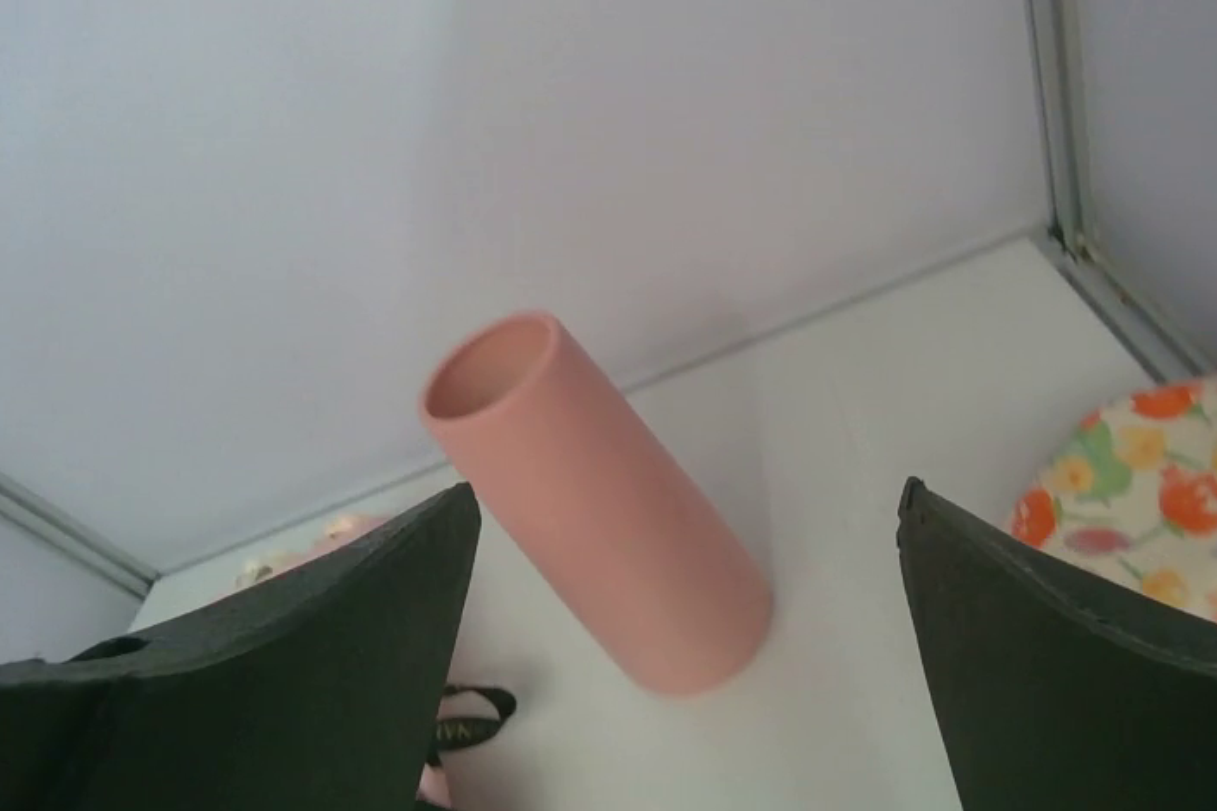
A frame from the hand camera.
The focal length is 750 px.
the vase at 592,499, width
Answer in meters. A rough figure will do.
approx. 0.10 meters
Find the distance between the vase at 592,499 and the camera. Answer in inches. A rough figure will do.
approx. 16 inches
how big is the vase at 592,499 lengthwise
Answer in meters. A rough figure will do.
approx. 0.28 meters
